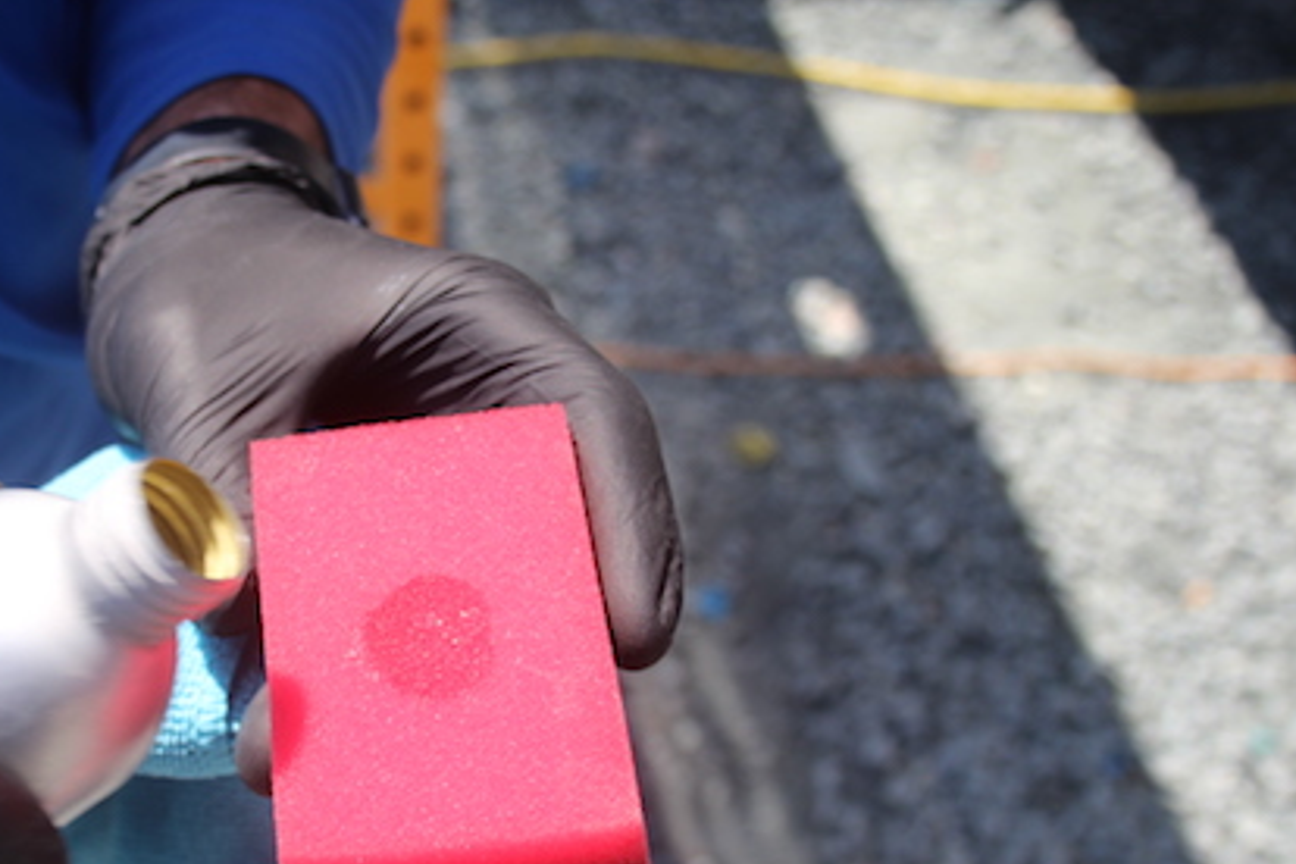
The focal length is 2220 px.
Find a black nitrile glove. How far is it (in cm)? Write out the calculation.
Location: (349, 342)
Edges: (98, 217), (674, 524)
Size in the image = √((674 − 98)² + (524 − 217)²) = 653 px
Physical size ≈ 13.0 cm
Depth = focal length × physical size / size in the image = 2220 × 13.0 / 653 = 44.2 cm
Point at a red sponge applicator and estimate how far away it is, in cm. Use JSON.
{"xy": [442, 702], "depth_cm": 38.0}
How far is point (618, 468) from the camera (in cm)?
41.6
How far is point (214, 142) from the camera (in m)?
0.50
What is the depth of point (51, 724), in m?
0.37
